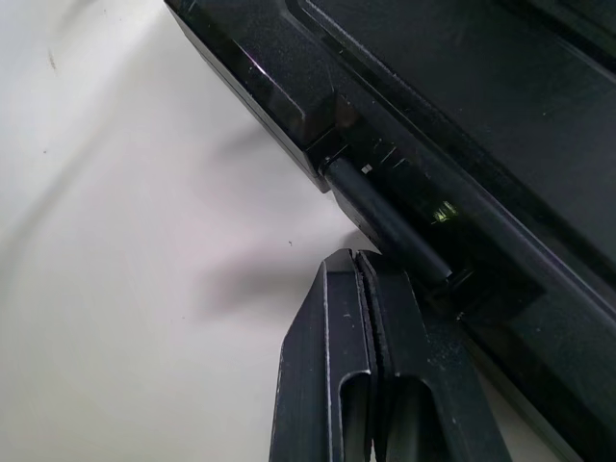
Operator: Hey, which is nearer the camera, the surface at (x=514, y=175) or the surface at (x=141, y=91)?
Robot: surface at (x=514, y=175)
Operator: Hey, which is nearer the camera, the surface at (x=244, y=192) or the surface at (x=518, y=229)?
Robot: surface at (x=518, y=229)
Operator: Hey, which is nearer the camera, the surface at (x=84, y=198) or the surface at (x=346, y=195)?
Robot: surface at (x=346, y=195)
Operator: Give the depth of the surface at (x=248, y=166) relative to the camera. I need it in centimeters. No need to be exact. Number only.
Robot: 12
